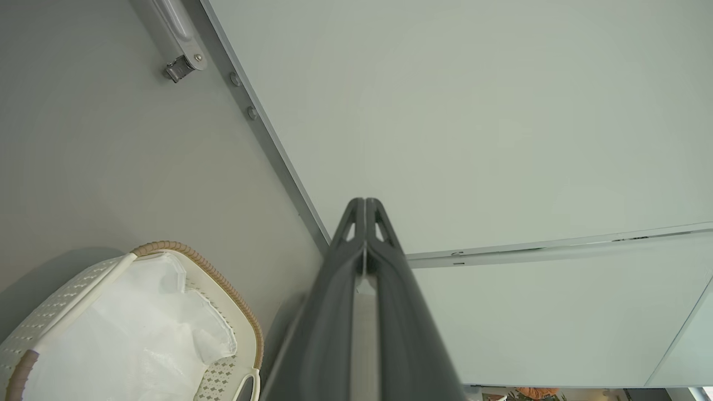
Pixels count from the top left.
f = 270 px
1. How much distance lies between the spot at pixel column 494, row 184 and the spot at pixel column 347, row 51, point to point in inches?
~18.8 inches
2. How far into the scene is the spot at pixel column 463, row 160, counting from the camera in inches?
~26.3 inches
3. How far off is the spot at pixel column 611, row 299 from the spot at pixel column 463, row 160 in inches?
~29.3 inches
